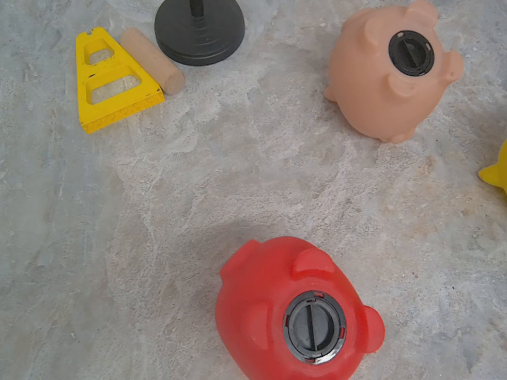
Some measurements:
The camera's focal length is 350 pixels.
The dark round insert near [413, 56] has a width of 0.04 m.
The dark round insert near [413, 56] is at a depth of 0.31 m.
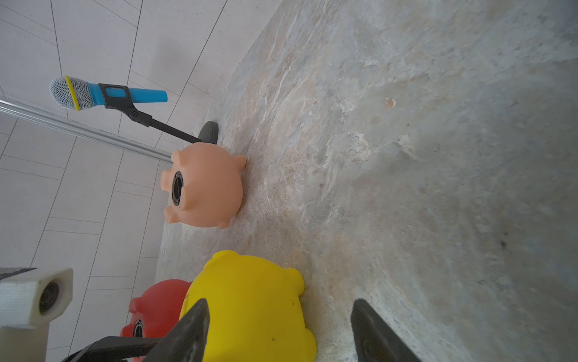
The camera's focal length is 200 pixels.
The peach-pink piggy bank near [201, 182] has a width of 0.12 m.
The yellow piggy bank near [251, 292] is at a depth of 0.16 m.
